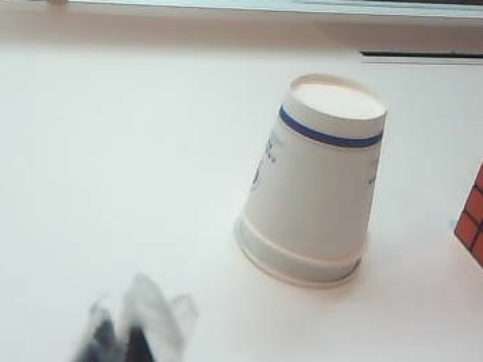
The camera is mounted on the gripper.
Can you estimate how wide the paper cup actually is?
6 cm
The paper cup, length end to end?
11 cm
